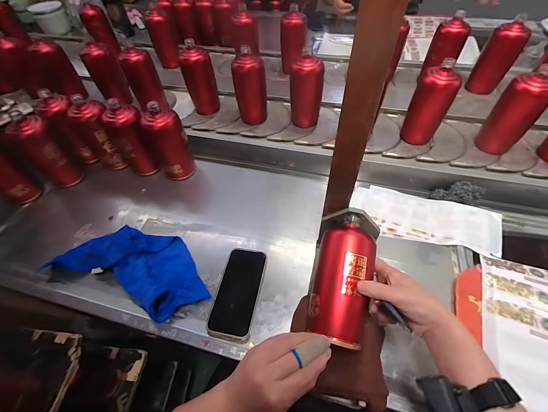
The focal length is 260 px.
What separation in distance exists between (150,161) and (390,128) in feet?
2.053

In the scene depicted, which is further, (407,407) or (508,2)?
(508,2)

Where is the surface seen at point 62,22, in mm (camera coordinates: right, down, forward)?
(-1041, -901, 1292)

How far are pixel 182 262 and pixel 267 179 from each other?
263 millimetres

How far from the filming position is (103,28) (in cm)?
94.6

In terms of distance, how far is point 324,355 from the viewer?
0.320 meters

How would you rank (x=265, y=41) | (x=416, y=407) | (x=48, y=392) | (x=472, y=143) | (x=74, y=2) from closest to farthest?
(x=48, y=392) → (x=416, y=407) → (x=472, y=143) → (x=74, y=2) → (x=265, y=41)

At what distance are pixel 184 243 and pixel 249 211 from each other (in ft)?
0.494

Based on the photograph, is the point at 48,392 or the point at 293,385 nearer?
the point at 293,385

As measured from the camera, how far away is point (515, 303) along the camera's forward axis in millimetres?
438

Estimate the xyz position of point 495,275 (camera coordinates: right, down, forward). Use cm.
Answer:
(39.6, 12.3, 46.9)

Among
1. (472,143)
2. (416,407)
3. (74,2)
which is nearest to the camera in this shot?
(416,407)

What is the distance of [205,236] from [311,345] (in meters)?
0.321

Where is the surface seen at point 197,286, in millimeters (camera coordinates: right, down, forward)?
(-141, 149, 482)

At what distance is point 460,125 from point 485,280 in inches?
17.23

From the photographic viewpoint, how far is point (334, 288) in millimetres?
374

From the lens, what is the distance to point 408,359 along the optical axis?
1.313ft

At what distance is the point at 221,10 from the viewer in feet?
3.301

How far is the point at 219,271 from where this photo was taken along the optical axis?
19.66 inches

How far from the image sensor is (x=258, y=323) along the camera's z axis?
0.441 metres

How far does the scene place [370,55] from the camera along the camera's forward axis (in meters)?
0.257

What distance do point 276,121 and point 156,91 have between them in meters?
0.352

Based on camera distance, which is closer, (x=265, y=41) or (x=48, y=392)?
(x=48, y=392)
